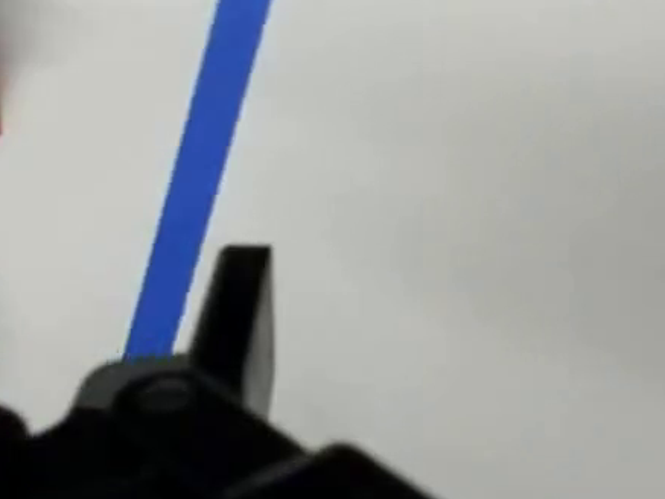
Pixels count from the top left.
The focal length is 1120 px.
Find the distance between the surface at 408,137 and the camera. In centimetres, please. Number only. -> 47.2
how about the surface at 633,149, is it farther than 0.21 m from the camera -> yes
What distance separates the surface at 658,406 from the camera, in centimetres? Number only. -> 48.0
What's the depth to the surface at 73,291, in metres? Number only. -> 0.553
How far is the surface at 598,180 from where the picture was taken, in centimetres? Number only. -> 45.5
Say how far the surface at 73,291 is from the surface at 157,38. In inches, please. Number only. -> 5.5
